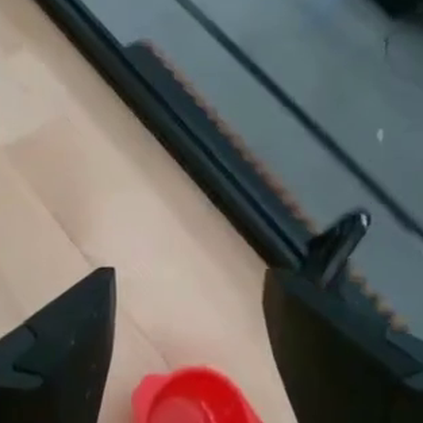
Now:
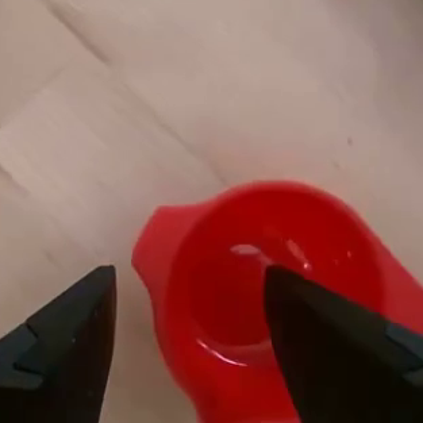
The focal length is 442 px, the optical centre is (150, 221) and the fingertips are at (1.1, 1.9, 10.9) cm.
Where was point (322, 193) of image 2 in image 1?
[222, 376]
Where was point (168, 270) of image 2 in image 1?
[145, 414]
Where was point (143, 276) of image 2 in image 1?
[135, 414]
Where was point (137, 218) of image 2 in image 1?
[124, 384]
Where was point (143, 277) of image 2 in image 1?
[134, 415]
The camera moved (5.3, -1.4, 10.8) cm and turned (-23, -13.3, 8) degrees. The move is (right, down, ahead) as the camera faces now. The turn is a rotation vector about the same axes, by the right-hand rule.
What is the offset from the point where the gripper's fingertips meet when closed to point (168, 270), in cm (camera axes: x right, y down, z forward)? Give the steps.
Match in image 1: (145, 414)
Lens distortion: small
With the camera's turn undone = (145, 414) rotated by (23, 13.3, -8) degrees = (260, 220)
Parallax in x = 260 - 168 = 92 px
Pixels from centre = 260 - 150 = 110 px
Depth = (focal length × move right - pixels from centre × move ahead) / parallax = (442 × 5.3 - 110 × 10.8) / 92 = (2342.6 - 1188) / 92 = 1154.6 / 92 = 12.5 cm
Right of the camera = (x - centre x) × depth / focal length = (168 - 150) × 12.5 / 442 = 0.5 cm
Down from the camera = (y - centre y) × depth / focal length = (270 - 221) × 12.5 / 442 = 1.4 cm
Offset = (right, down, depth) - fingertips = (0.5, 1.4, 12.5) - (1.1, 1.9, 10.9) = (-0.6, -0.5, 1.6) cm
Between the fingers? no
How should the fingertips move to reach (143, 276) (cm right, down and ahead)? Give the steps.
Match in image 1: (135, 414)
Lens distortion: small
With the camera's turn undone = (135, 414) rotated by (23, 13.3, -8) degrees = (250, 221)
Parallax in x = 250 - 143 = 107 px
Pixels from centre = 250 - 150 = 100 px
Depth = (focal length × move right - pixels from centre × move ahead) / parallax = (442 × 5.3 - 100 × 10.8) / 107 = (2342.6 - 1080) / 107 = 1262.6 / 107 = 11.8 cm
Right of the camera = (x - centre x) × depth / focal length = (143 - 150) × 11.8 / 442 = -0.2 cm
Down from the camera = (y - centre y) × depth / focal length = (276 - 221) × 11.8 / 442 = 1.5 cm
Offset = (right, down, depth) - fingertips = (-0.2, 1.5, 11.8) - (1.1, 1.9, 10.9) = (-1.3, -0.4, 0.9) cm
Between the fingers? maybe
